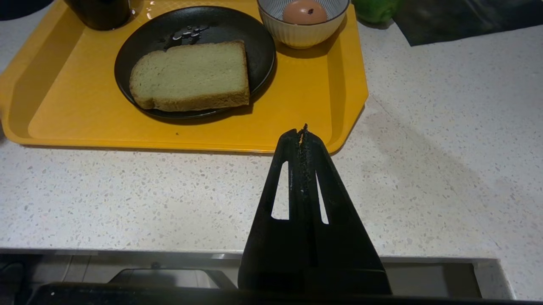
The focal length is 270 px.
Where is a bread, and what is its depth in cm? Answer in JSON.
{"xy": [189, 77], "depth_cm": 31.3}
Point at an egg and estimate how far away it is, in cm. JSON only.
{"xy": [304, 12], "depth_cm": 34.8}
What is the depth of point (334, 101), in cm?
32.9
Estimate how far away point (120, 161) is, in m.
0.30
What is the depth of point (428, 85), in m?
0.35
